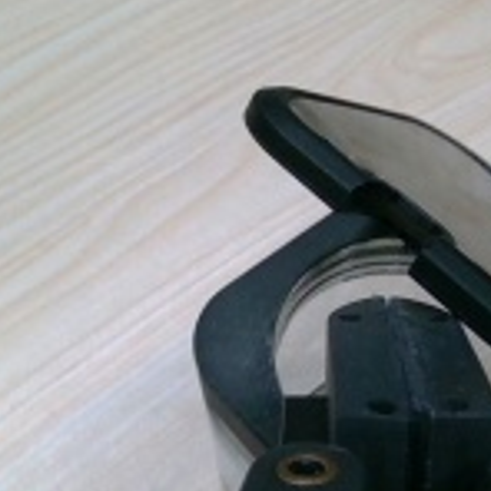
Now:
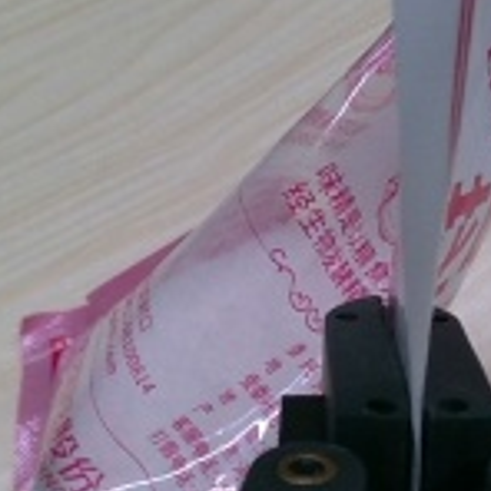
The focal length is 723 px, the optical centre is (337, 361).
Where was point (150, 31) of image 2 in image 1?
out of view
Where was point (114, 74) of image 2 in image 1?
out of view
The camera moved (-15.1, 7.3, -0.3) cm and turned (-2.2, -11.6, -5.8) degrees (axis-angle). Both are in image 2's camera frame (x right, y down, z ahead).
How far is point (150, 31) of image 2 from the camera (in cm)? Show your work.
In image 1: out of view, so can't triangulate
Depth by eye ~ 28.1 cm
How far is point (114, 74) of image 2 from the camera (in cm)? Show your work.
In image 1: out of view, so can't triangulate
Depth by eye ~ 27.1 cm
